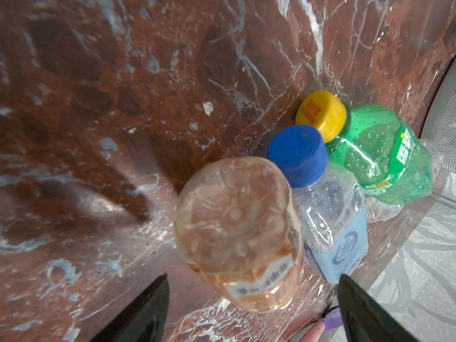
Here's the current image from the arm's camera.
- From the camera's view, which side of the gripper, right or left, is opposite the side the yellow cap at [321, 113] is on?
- Left.
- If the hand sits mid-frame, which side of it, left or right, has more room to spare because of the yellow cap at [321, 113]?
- Left.
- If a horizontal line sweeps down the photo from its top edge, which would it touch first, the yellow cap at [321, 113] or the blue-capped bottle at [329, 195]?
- The yellow cap.
